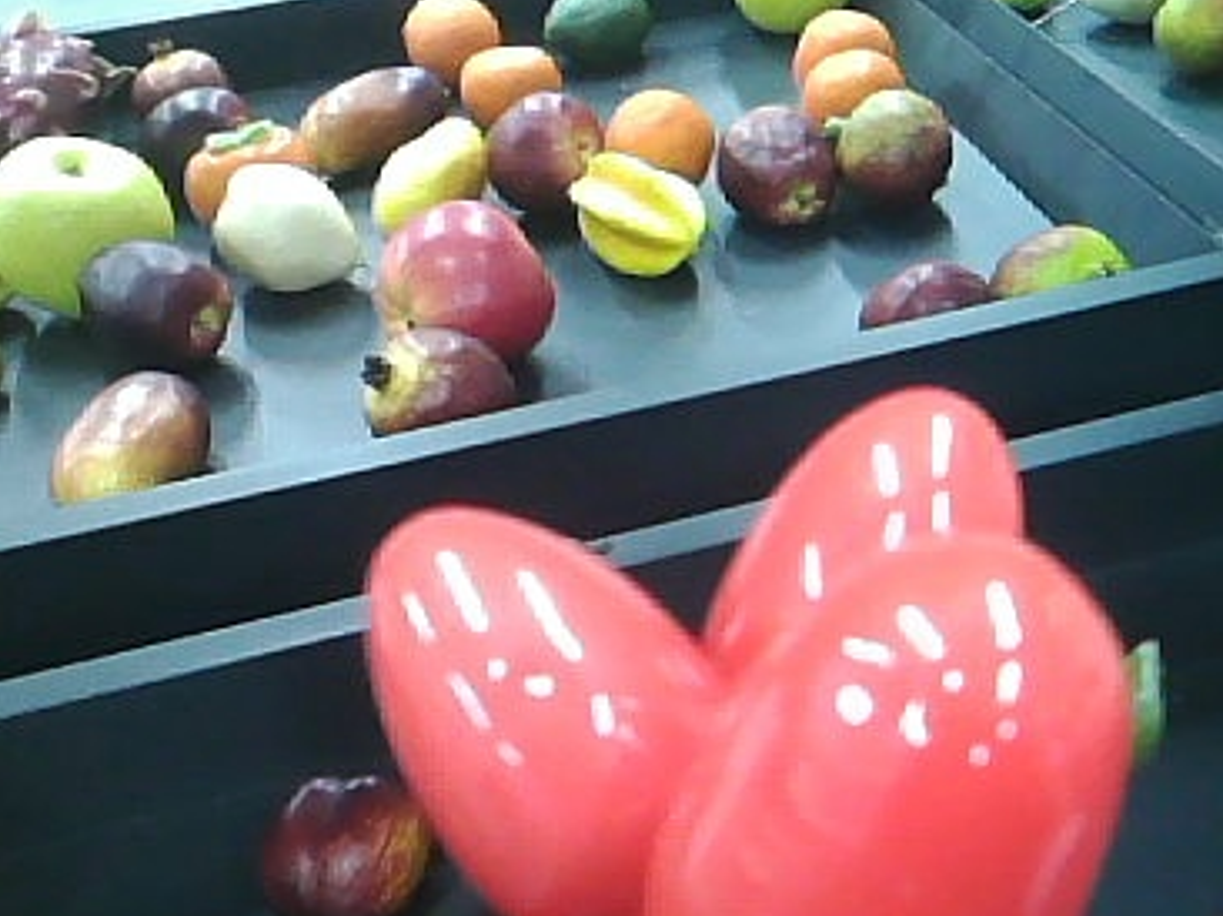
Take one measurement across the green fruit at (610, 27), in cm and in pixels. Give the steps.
True size ≈ 8.3 cm
Endpoints: (548, 8), (647, 38)
Size in pixels = √((647 - 548)² + (38 - 8)²) = 103 px
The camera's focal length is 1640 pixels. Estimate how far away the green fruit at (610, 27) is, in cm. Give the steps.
Distance = focal length · true size / size in pixels = 1640 · 8.3 / 103 = 132.2 cm
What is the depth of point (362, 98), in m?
1.21
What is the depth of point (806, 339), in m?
0.97
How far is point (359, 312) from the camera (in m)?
1.05
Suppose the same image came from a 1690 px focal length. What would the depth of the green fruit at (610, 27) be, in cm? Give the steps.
Distance = focal length · true size / size in pixels = 1690 · 8.3 / 103 = 136.2 cm
